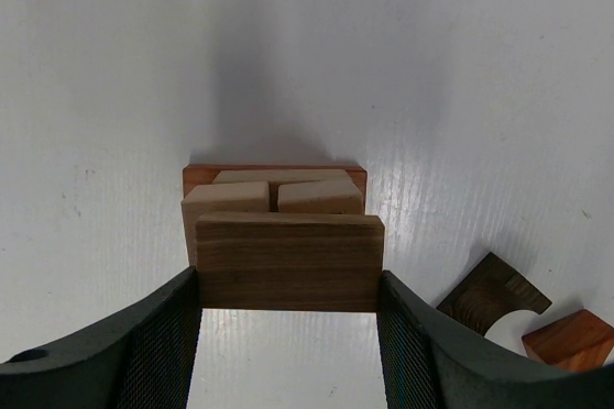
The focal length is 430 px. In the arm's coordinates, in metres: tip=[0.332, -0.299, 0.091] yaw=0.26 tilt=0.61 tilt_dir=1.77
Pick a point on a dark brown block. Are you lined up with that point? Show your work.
Dark brown block: pixel (577, 343)
Spot straight below the gripper: (290, 277)
Gap right in the image ≈ 0.159 m
Gap up in the image ≈ -0.068 m
Image right, in the arm's axes = (cos(yaw), sin(yaw)) = (cos(0.26), sin(0.26)) = (0.966, 0.257)
Image up, in the arm's axes = (-sin(yaw), cos(yaw)) = (-0.257, 0.966)
Move = gap right × image right + gap up × image up = 0.159 × (0.966, 0.257) + (-0.068) × (-0.257, 0.966) = (0.171, -0.025) m
Target = tip + move = (0.332, -0.299) + (0.171, -0.025) = (0.503, -0.324) m
Length of the move = √(0.171² + (-0.025)²) = 0.173 m
Lined up (within 0.02 m)? 0.173 ≥ 0.02, so no
